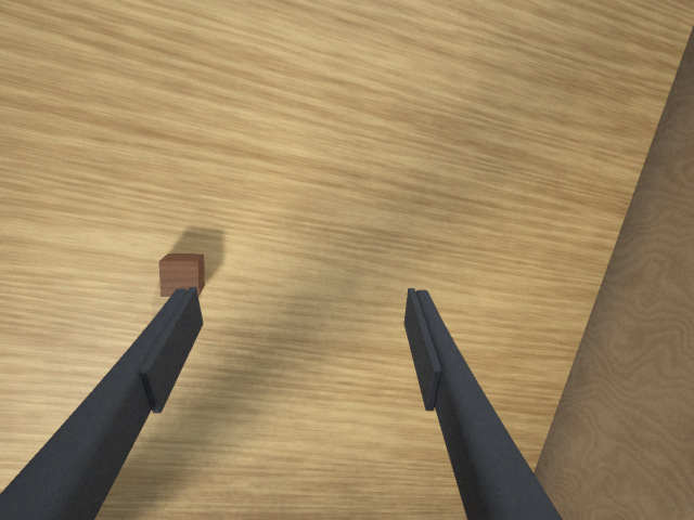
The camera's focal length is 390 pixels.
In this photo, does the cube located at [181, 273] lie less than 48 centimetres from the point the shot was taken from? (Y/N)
Y.
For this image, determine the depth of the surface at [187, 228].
38.0 centimetres.
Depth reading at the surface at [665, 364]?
42.0 centimetres.
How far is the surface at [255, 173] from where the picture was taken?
38.0 centimetres.
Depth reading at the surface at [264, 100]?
36.6 centimetres.
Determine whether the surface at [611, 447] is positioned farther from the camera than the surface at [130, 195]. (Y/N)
Y.
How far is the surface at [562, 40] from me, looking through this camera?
40.6 centimetres.
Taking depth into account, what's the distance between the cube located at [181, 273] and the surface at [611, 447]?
52.6 centimetres.
